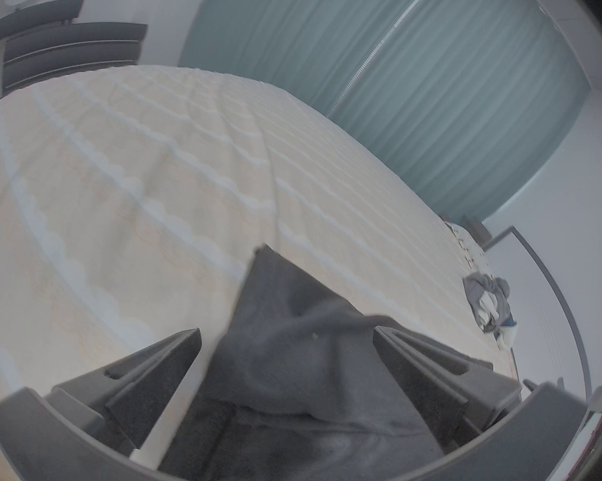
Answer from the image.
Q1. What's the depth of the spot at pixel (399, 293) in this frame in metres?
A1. Estimated at 0.251 m.

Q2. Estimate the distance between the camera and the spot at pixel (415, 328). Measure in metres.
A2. Looks like 0.224 m.

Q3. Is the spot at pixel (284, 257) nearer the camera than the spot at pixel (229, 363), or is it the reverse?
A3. Should be the spot at pixel (229, 363).

